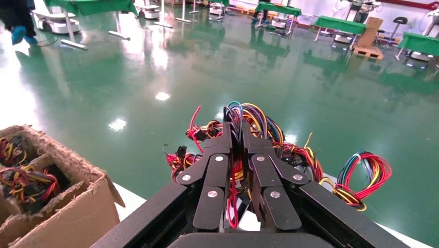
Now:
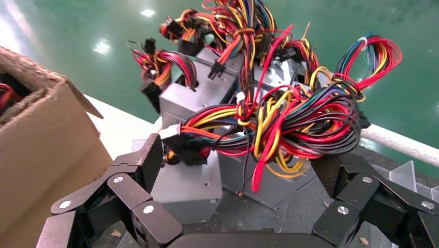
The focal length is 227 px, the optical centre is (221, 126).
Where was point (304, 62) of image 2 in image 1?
[309, 168]
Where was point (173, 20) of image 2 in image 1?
[199, 130]
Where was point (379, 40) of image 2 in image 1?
[371, 156]
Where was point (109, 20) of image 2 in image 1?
[130, 104]
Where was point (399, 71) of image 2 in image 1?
[400, 156]
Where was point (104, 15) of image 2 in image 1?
[127, 99]
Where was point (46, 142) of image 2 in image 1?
[76, 233]
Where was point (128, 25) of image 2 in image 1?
[146, 109]
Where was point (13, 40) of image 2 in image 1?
[44, 119]
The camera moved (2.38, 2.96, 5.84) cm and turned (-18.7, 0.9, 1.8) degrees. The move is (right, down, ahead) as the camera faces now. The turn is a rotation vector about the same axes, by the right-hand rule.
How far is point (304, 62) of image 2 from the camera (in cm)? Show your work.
Same point in image 1: (309, 168)
Lens distortion: small
With the camera's turn undone = (309, 168) rotated by (18.7, -0.9, -1.8) degrees = (305, 90)
Disparity in y = 90 - 62 = 28 px
Pixels from centre = 90 - 126 = -36 px
Depth = (focal length * move down - pixels from centre * move ahead) / disparity = (227 * 2.96 - (-36) * 5.84) / 28 = (671.92 - (-210.24)) / 28 = 882.16 / 28 = 31.5 cm
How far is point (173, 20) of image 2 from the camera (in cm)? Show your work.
Same point in image 1: (199, 130)
Lens distortion: small
With the camera's turn undone = (199, 130) rotated by (18.7, -0.9, -1.8) degrees = (193, 54)
Disparity in y = 54 - 20 = 34 px
Pixels from centre = 54 - 126 = -72 px
Depth = (focal length * move down - pixels from centre * move ahead) / disparity = (227 * 2.96 - (-72) * 5.84) / 34 = (671.92 - (-420.48)) / 34 = 1092.4 / 34 = 32.1 cm
